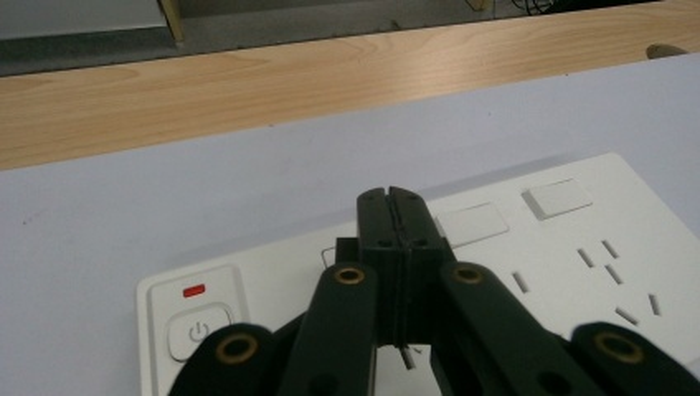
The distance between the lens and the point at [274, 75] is 25.0 centimetres.
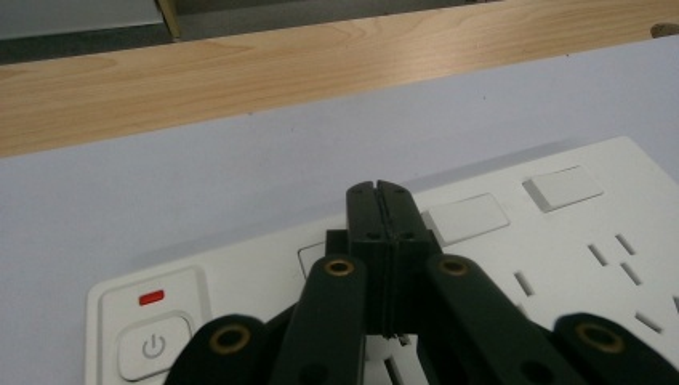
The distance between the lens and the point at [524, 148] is 17.6 centimetres.
